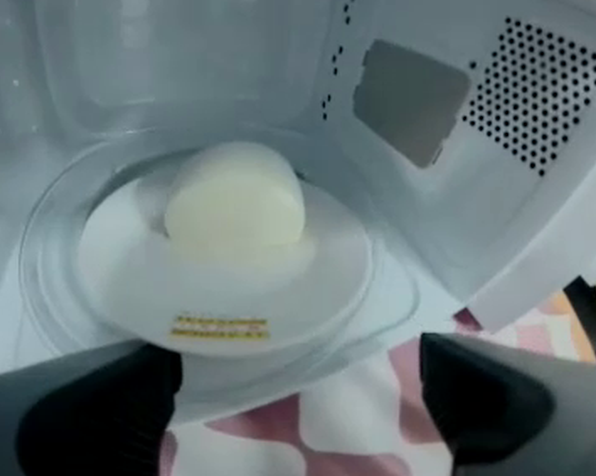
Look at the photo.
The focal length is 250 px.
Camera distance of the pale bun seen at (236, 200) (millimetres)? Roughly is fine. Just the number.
143
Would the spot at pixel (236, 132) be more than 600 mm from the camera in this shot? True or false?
False.
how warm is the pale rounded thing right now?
Can't tell its temperature from a photo.
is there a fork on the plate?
No, there's no fork on the plate.
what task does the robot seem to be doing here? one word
Microwaving
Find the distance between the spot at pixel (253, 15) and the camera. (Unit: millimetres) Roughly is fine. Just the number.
193
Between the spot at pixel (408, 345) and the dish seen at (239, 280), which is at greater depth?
spot at pixel (408, 345)
